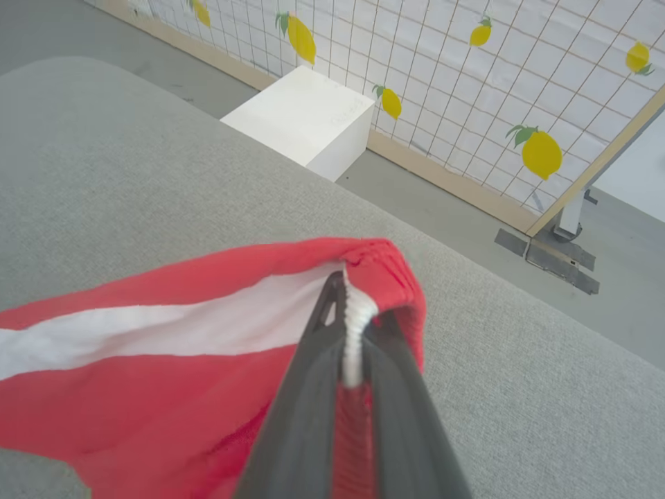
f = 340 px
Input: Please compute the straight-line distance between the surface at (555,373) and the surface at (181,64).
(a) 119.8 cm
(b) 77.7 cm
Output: (a) 119.8 cm
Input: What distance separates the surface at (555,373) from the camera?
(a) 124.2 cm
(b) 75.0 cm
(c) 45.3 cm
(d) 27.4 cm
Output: (d) 27.4 cm
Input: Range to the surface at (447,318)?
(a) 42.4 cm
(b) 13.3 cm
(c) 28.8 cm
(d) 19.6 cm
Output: (c) 28.8 cm
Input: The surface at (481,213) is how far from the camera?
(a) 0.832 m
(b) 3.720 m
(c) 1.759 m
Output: (a) 0.832 m
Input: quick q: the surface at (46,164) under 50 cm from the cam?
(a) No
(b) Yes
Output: (b) Yes
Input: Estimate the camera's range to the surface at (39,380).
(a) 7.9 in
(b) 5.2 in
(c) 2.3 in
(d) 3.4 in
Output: (a) 7.9 in
